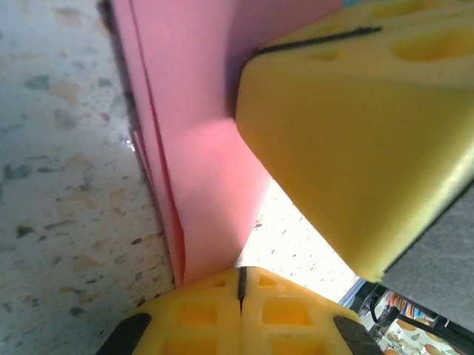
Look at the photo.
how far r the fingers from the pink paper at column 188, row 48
73 millimeters, roughly.
